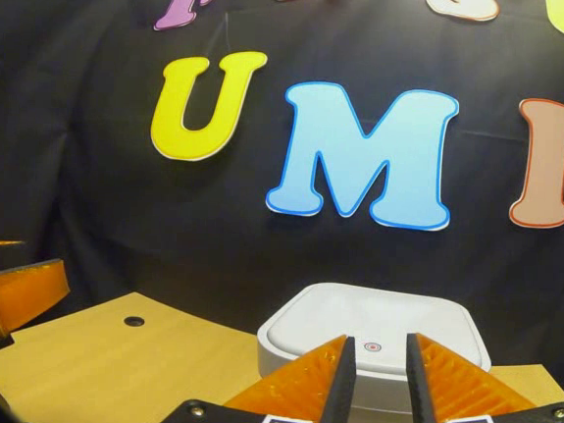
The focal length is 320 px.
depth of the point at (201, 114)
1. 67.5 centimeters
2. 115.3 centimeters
1.
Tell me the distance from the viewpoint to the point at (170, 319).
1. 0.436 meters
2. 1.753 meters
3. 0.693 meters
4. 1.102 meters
3.
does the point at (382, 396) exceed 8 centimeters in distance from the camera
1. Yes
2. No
1.
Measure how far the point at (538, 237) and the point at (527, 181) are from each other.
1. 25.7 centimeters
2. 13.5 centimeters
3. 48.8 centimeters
2.
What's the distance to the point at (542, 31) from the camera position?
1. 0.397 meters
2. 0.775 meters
1.
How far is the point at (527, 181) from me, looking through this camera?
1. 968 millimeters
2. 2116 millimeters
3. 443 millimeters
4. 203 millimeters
3.
